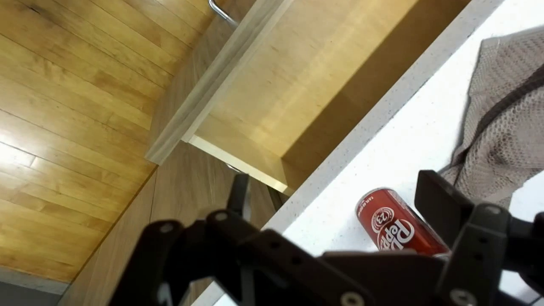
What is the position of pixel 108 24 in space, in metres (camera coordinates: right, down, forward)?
(-0.506, -0.394, 0.952)

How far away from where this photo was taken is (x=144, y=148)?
120.0cm

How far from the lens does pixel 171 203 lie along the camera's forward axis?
2.634 feet

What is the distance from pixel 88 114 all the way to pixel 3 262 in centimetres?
82.8

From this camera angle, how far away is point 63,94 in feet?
3.38

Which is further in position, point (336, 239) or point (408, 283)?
point (336, 239)

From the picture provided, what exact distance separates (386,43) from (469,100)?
151mm

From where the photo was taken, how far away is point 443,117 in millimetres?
339

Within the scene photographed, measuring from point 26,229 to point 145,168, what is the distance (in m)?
0.56

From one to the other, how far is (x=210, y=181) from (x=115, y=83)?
2.028ft

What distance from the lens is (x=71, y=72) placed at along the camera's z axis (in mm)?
999

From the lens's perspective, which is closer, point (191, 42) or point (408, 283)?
point (408, 283)

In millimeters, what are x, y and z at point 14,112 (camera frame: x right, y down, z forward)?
(-851, -133, 1023)

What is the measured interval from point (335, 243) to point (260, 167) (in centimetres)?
13.9

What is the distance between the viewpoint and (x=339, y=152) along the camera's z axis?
0.35 m

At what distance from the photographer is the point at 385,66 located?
454 mm

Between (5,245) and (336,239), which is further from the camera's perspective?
(5,245)

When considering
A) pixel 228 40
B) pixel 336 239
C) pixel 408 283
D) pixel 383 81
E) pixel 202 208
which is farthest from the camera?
pixel 202 208

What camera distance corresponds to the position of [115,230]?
1.15 meters

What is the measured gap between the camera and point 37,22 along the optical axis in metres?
0.91

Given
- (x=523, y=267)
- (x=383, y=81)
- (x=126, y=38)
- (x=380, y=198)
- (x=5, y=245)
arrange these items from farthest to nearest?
(x=5, y=245) > (x=126, y=38) > (x=383, y=81) > (x=380, y=198) > (x=523, y=267)

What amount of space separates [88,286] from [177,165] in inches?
22.03

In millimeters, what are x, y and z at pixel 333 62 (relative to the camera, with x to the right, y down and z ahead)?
(83, -126, 434)
